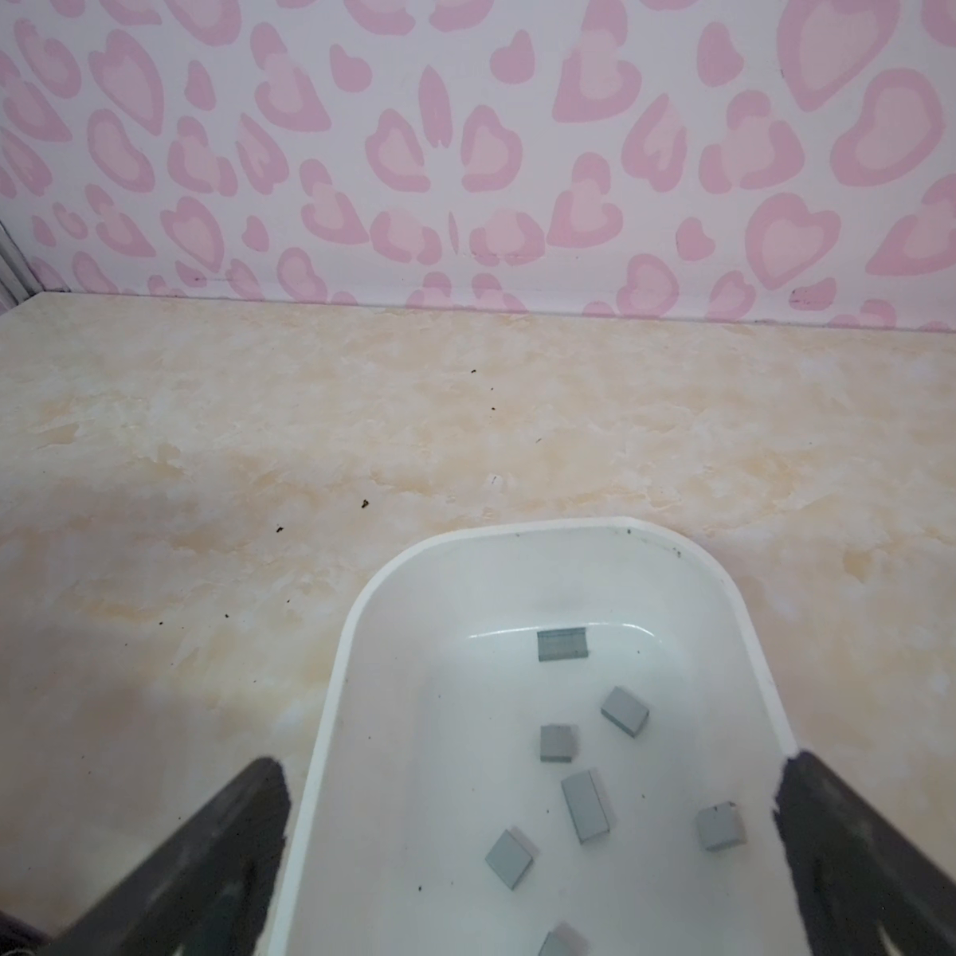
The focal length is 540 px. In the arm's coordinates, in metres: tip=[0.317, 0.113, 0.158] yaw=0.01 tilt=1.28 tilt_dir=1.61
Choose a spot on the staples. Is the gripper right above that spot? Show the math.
Staples: pixel (586, 806)
Spot straight below the gripper: (563, 939)
Offset right in the picture ≈ 0.011 m
Offset up in the picture ≈ 0.040 m
Picture right, in the arm's axes = (cos(yaw), sin(yaw)) = (cos(0.01), sin(0.01)) = (1.000, 0.010)
Picture up, in the arm's axes = (-sin(yaw), cos(yaw)) = (-0.010, 1.000)
Move = offset right · picture right + offset up · picture up = 0.011 · (1.000, 0.010) + 0.040 · (-0.010, 1.000) = (0.011, 0.040) m
Goal = tip + move = (0.317, 0.113) + (0.011, 0.040) = (0.328, 0.153) m
Length of the move = √(0.011² + 0.040²) = 0.041 m
Lined up (within 0.02 m)? 0.041 ≥ 0.02, so no
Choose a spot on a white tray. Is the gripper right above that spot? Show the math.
White tray: pixel (347, 663)
Spot straight below the gripper: (563, 939)
Offset right in the picture ≈ -0.076 m
Offset up in the picture ≈ 0.072 m
Picture right, in the arm's axes = (cos(yaw), sin(yaw)) = (cos(0.01), sin(0.01)) = (1.000, 0.010)
Picture up, in the arm's axes = (-sin(yaw), cos(yaw)) = (-0.010, 1.000)
Move = offset right · picture right + offset up · picture up = -0.076 · (1.000, 0.010) + 0.072 · (-0.010, 1.000) = (-0.077, 0.071) m
Goal = tip + move = (0.317, 0.113) + (-0.077, 0.071) = (0.240, 0.184) m
Length of the move = √((-0.077)² + 0.071²) = 0.105 m
Lined up (within 0.02 m)? 0.105 ≥ 0.02, so no
